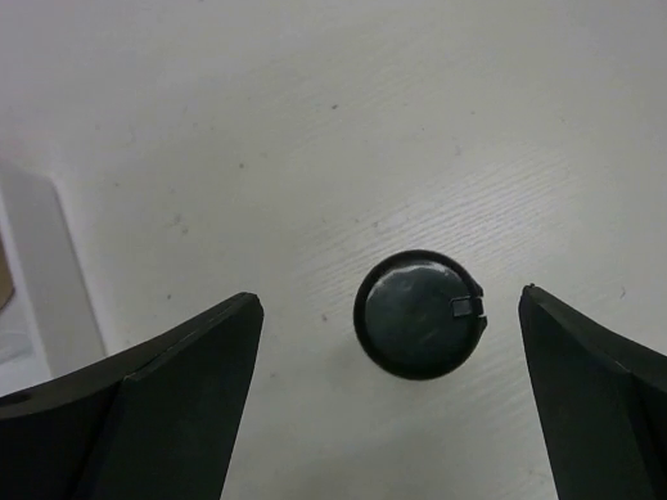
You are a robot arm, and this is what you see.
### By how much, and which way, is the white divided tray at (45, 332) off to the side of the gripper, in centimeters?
15.4 centimeters left.

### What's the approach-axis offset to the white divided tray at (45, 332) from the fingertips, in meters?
0.030 meters.

